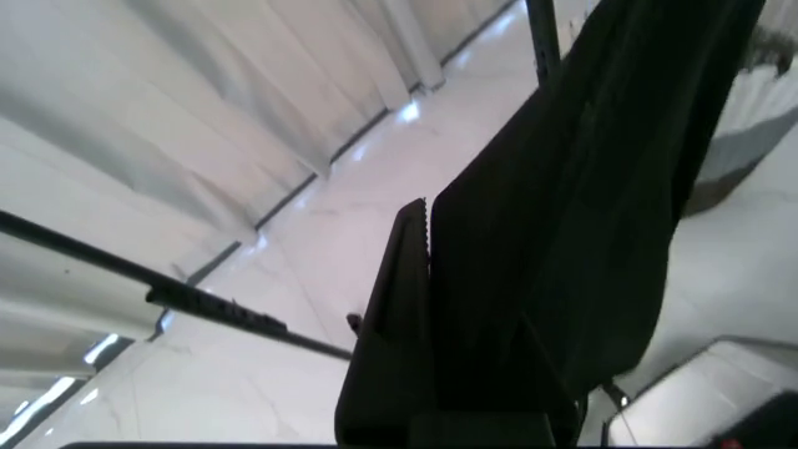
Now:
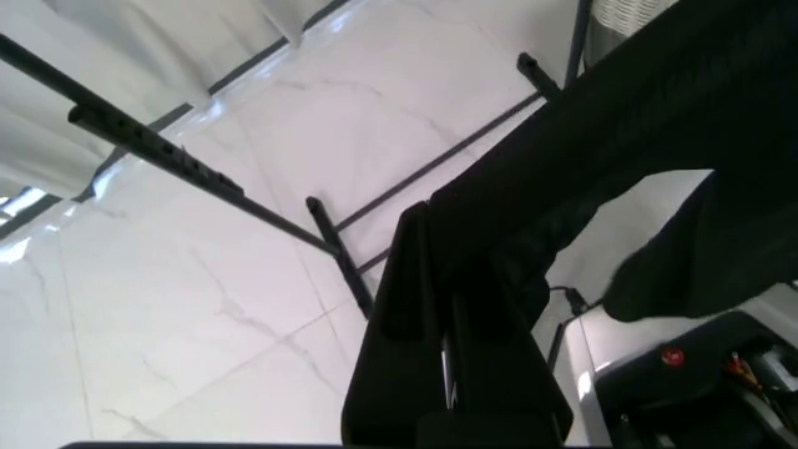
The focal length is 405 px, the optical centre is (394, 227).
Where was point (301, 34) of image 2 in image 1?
[328, 167]
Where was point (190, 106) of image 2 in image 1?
[239, 243]
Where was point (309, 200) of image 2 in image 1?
[350, 317]
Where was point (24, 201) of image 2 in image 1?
[101, 347]
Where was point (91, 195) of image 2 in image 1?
[160, 333]
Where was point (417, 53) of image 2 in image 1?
[430, 168]
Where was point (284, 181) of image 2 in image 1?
[325, 300]
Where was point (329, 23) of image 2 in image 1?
[351, 155]
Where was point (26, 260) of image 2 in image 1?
[105, 400]
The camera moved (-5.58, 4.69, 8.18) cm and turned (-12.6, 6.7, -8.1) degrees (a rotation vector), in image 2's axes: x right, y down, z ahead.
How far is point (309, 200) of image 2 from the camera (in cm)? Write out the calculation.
Same point in image 1: (350, 317)
Lens distortion: small
With the camera's turn undone = (350, 317) rotated by (12.6, -6.7, 8.1) degrees = (297, 217)
Parallax in y = 217 - 200 = 17 px
Pixels from centre = 217 - 227 = -10 px
Depth = (focal length * move down - pixels from centre * move ahead) / parallax = (405 * 4.69 - (-10) * 8.18) / 17 = (1899.45 - (-81.8)) / 17 = 1981.25 / 17 = 116.5 cm
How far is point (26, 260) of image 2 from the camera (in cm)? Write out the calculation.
Same point in image 1: (105, 400)
Lens distortion: small
With the camera's turn undone = (105, 400) rotated by (12.6, -6.7, 8.1) degrees = (30, 268)
Parallax in y = 268 - 260 = 8 px, too small to triangulate
Depth ~ 142.5 cm
